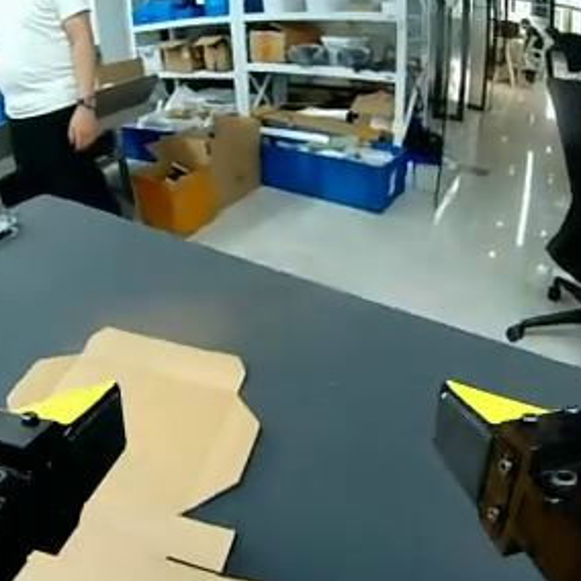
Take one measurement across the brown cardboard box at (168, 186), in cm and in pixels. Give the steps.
Actual size ≈ 40.0 cm
Edges: (136, 193), (210, 179)
Size in pixels = √((210 − 136)² + (193 − 179)²) = 75 px
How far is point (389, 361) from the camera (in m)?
0.419
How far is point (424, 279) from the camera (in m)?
1.759
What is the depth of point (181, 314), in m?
0.497
